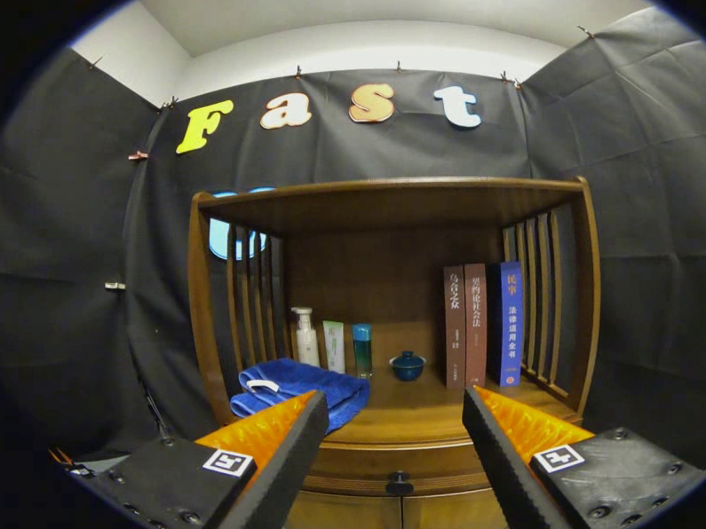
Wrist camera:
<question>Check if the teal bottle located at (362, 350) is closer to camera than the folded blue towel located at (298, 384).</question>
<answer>No.</answer>
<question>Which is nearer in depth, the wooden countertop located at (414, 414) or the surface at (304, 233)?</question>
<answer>The wooden countertop located at (414, 414).</answer>
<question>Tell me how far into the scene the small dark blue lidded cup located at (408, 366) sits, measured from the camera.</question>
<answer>528 mm.</answer>
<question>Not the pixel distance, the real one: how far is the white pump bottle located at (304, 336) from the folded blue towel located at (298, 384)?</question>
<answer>171 mm.</answer>
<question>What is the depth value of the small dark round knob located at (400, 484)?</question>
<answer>279 mm.</answer>
